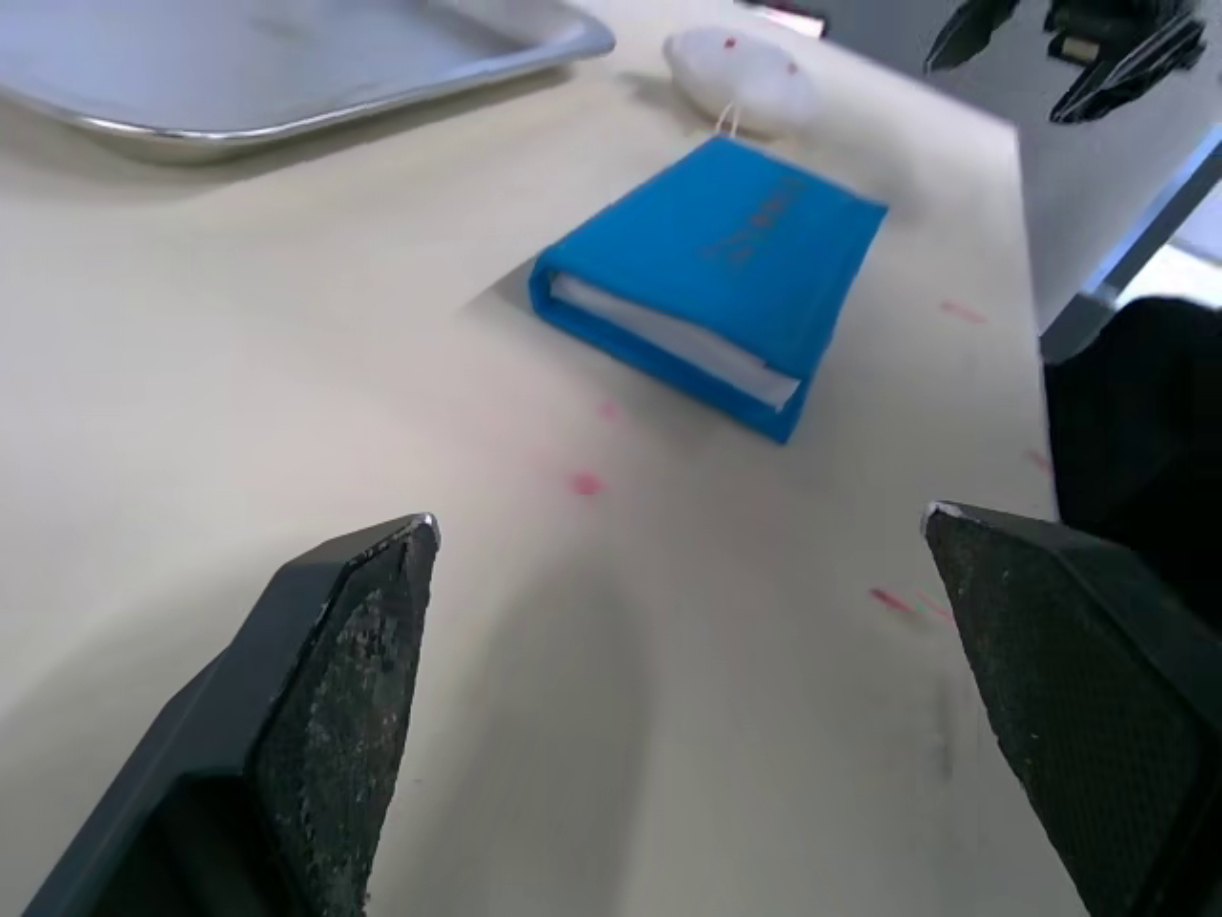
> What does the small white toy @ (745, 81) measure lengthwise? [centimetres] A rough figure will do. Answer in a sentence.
In the real world, the longest dimension of the small white toy @ (745, 81) is about 8 cm.
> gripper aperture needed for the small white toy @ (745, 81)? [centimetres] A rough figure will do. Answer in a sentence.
The breadth of the small white toy @ (745, 81) is about 4 cm.
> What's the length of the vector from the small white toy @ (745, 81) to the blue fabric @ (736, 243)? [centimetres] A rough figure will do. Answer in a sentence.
As the crow flies, the small white toy @ (745, 81) to the blue fabric @ (736, 243) is 18 cm.
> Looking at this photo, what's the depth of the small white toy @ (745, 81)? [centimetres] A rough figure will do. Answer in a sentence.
The depth at the small white toy @ (745, 81) is 38 cm.
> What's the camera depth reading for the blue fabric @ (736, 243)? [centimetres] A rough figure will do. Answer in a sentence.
In this image, the depth of the blue fabric @ (736, 243) is roughly 25 cm.
